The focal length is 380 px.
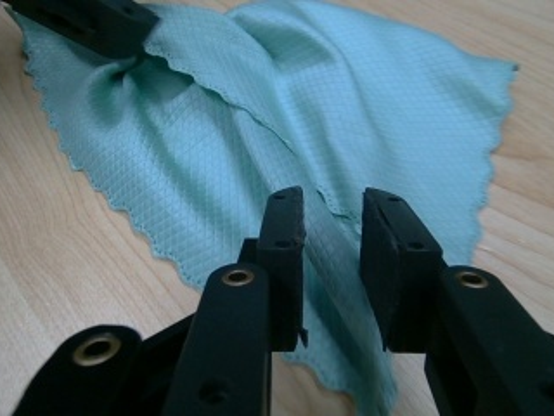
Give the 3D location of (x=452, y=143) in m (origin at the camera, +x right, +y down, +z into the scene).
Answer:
(0.069, -0.025, 0.142)

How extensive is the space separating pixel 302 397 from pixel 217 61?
12.2cm

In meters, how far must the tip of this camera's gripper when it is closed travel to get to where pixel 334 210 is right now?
0.008

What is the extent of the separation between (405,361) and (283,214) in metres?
0.05

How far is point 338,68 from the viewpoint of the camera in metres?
0.14

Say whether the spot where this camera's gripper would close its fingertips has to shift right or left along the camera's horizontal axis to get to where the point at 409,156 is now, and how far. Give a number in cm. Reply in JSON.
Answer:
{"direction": "right", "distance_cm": 3.1}

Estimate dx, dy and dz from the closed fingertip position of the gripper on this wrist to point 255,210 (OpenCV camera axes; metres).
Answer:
(-0.023, -0.006, 0.008)

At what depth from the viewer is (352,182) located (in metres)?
0.12

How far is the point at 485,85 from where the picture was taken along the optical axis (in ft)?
0.48

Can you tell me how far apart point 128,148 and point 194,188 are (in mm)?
35

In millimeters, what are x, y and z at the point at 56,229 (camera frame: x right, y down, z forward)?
(-79, 8, 141)

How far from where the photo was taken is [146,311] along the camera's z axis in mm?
123

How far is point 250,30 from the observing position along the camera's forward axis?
6.38 inches

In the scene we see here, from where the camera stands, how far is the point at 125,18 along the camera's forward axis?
149 millimetres

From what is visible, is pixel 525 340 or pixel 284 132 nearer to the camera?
pixel 525 340

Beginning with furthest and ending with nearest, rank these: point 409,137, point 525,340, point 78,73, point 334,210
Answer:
point 78,73 > point 409,137 > point 334,210 > point 525,340

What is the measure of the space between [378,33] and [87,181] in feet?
0.44

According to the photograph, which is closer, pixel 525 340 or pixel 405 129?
pixel 525 340

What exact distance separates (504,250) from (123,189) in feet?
0.44

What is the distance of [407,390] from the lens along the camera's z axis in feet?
0.33

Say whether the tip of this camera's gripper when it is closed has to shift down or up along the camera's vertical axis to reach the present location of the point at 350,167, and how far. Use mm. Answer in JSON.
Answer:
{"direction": "up", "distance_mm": 20}

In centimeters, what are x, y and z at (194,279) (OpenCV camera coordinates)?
(-2.6, 2.3, 12.3)

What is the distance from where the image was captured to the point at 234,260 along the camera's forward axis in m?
0.11

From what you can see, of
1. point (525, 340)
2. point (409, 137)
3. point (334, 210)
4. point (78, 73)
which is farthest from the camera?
point (78, 73)

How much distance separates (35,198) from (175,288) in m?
0.07

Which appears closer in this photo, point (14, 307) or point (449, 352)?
point (449, 352)

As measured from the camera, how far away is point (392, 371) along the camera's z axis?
9.5 centimetres
